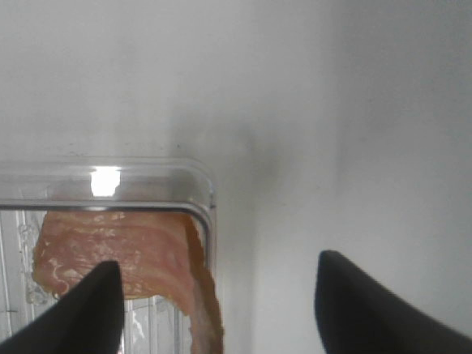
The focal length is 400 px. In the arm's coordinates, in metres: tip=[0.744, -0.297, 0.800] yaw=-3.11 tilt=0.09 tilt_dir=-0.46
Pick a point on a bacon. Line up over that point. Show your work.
Bacon: pixel (156, 246)
Going straight down, the gripper lands at: (213, 285)
Offset right in the picture ≈ -0.025 m
Offset up in the picture ≈ -0.009 m, after correcting for the viewing angle (in raw pixels, the point is above the landing spot)
Picture right, in the arm's axes = (cos(yaw), sin(yaw)) = (cos(-3.11), sin(-3.11)) = (-1.000, -0.032)
Picture up, in the arm's axes = (-sin(yaw), cos(yaw)) = (0.032, -1.000)
Move = offset right · picture right + offset up · picture up = -0.025 · (-1.000, -0.032) + (-0.009) · (0.032, -1.000) = (0.025, 0.010) m
Target = tip + move = (0.744, -0.297) + (0.025, 0.010) = (0.769, -0.287) m
Distance to move = √(0.025² + 0.010²) = 0.027 m
Already lined up (within 0.02 m)? 0.027 ≥ 0.02, so no
